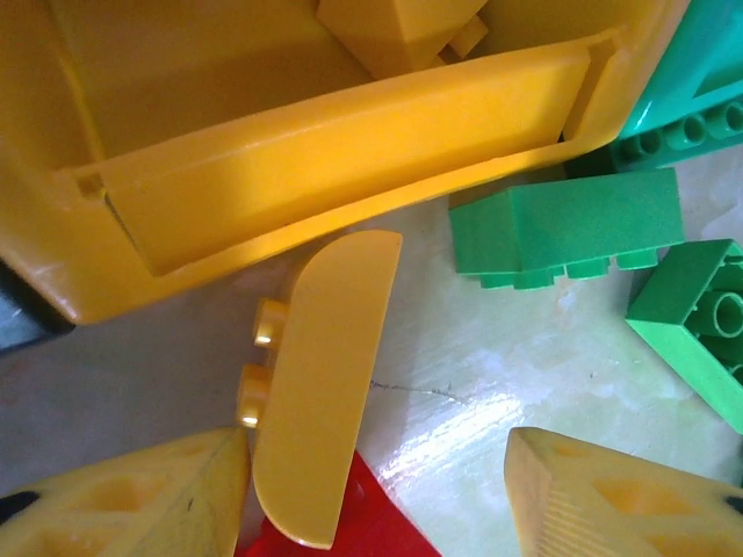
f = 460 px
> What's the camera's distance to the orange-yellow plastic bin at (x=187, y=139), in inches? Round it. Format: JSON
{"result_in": 3}
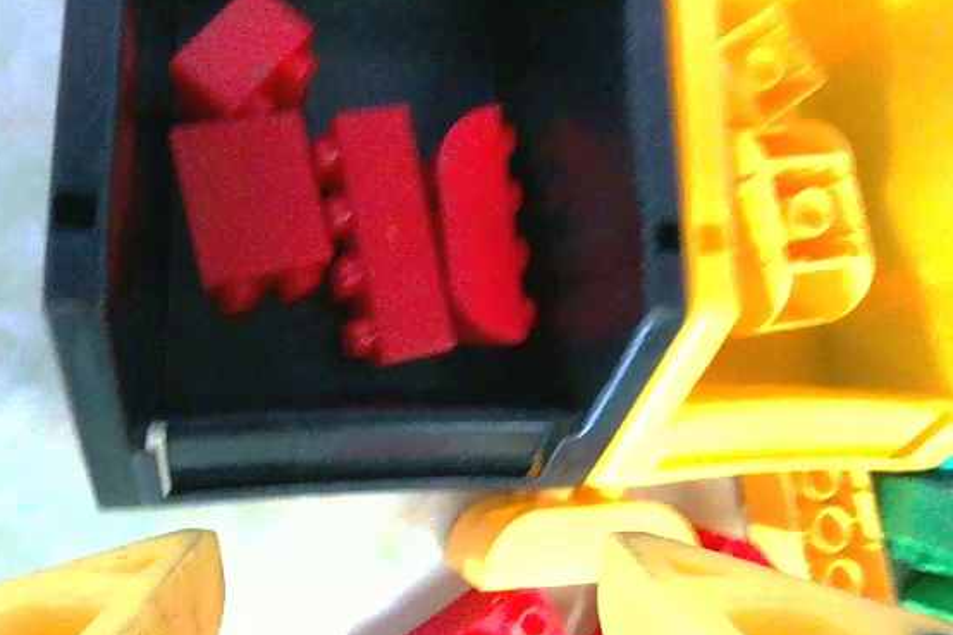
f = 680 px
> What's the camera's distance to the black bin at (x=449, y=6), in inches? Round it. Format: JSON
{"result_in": 9}
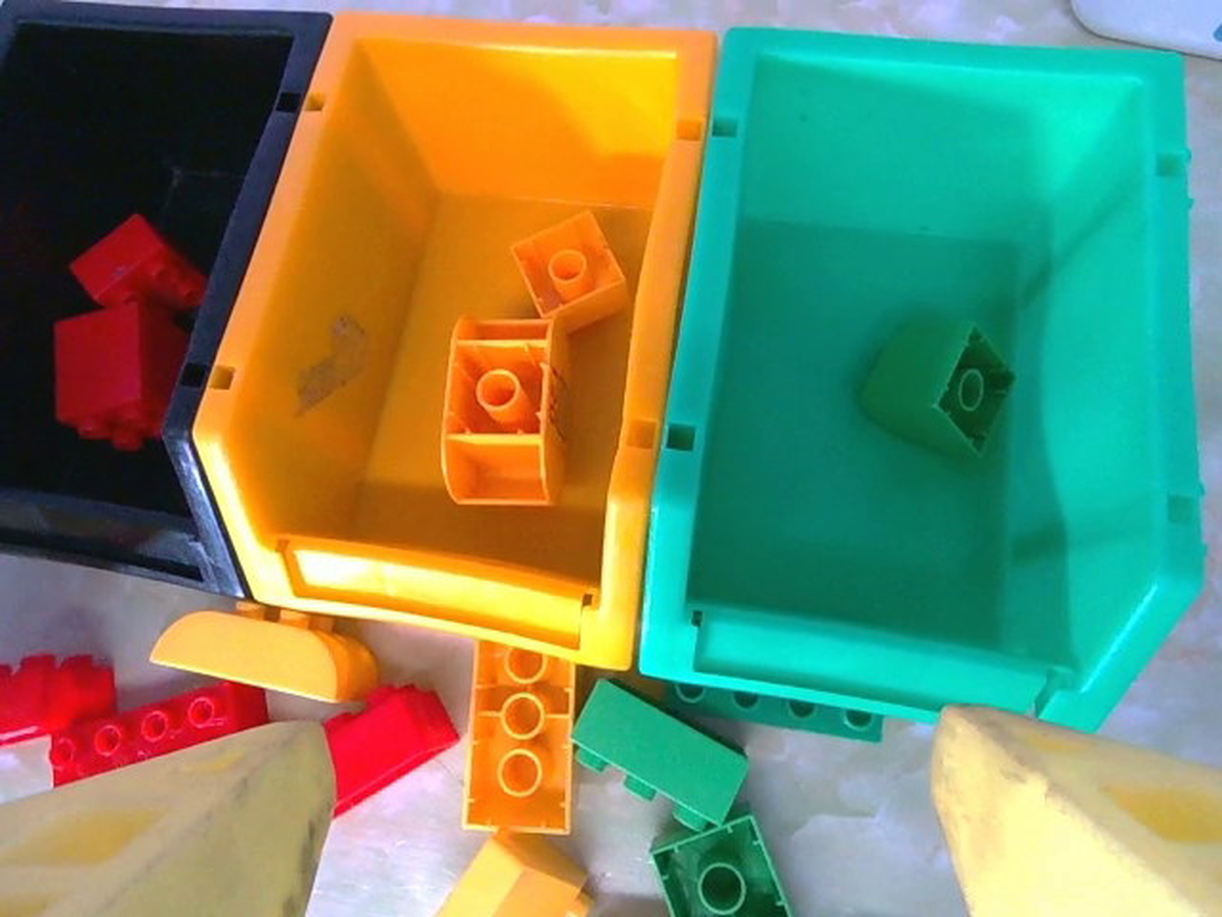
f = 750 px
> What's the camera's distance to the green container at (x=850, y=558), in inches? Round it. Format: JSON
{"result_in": 10}
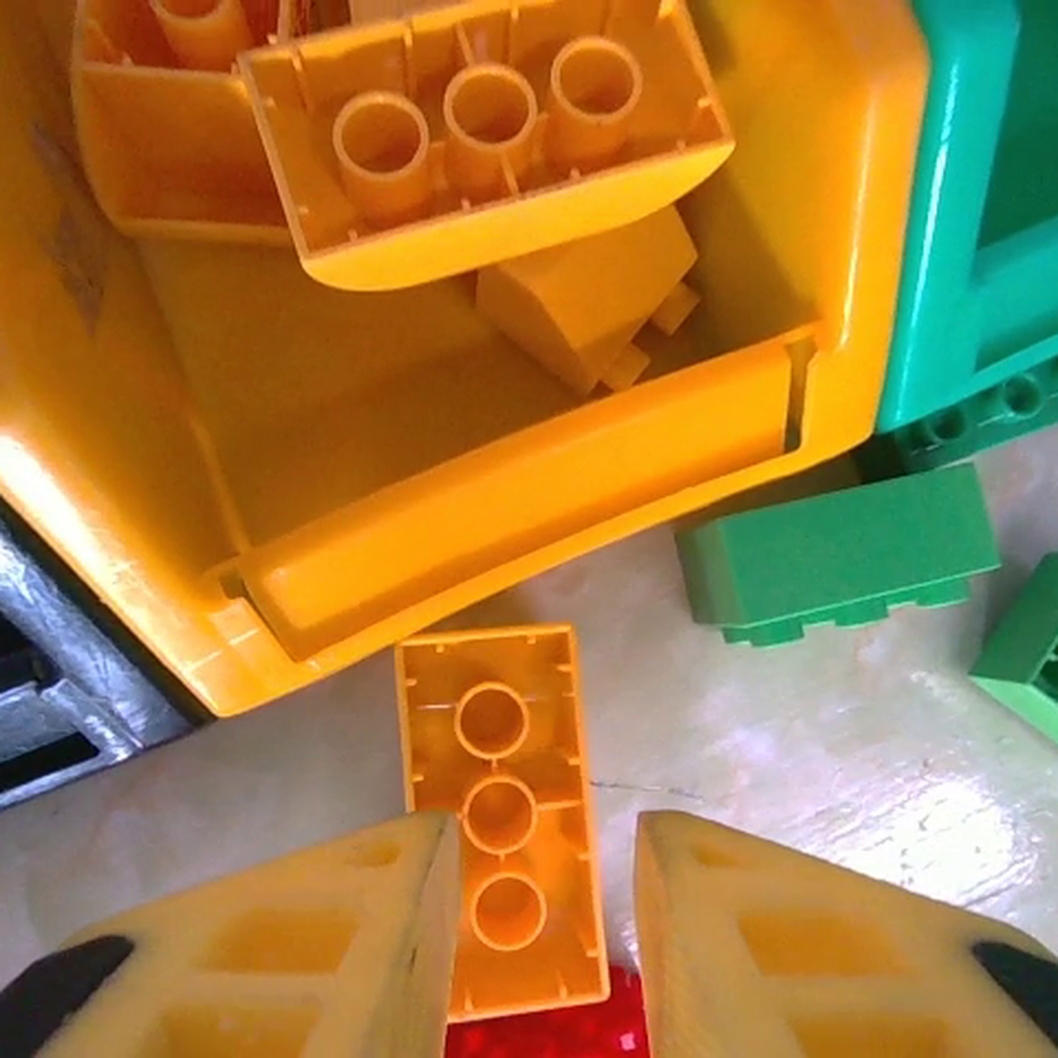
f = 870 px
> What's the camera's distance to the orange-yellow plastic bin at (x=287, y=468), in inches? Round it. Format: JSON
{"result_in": 7}
